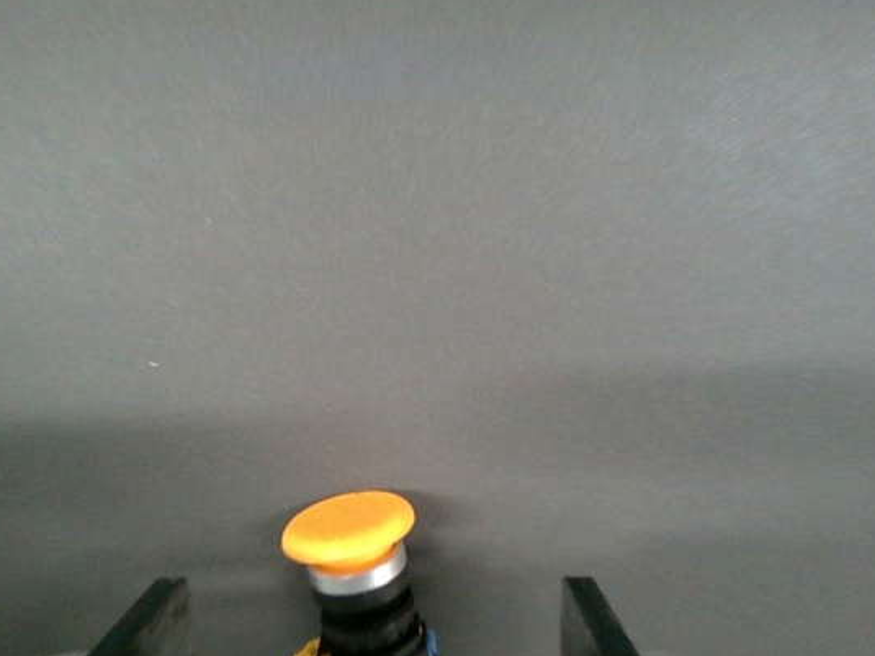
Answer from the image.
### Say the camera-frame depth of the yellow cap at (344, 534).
About 18.1 cm.

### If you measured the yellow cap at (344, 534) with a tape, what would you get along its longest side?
around 3.9 cm

